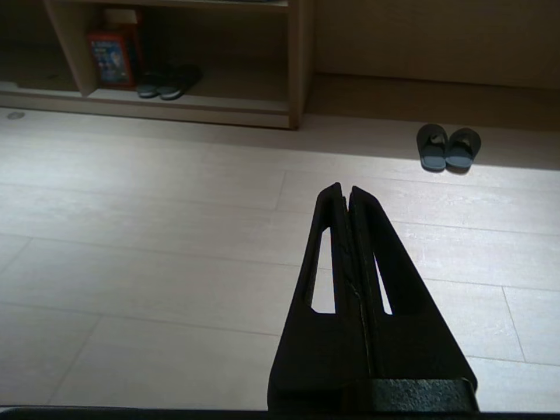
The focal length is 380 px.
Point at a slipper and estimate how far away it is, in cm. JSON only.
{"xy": [464, 143], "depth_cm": 132.0}
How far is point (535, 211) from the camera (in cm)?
111.7
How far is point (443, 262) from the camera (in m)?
0.96
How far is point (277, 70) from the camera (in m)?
1.61
